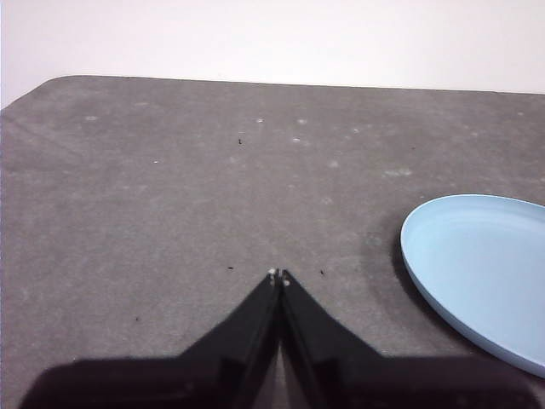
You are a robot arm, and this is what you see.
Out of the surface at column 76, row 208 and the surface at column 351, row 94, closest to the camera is the surface at column 76, row 208.
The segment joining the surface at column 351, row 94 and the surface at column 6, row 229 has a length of 58.3 cm.
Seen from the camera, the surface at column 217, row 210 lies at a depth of 37.6 cm.
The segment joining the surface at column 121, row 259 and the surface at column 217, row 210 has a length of 10.2 cm.
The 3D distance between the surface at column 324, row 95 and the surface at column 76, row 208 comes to 48.5 cm.
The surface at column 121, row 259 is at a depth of 30.8 cm.
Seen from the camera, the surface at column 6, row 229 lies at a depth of 33.0 cm.
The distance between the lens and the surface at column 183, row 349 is 24.2 cm.
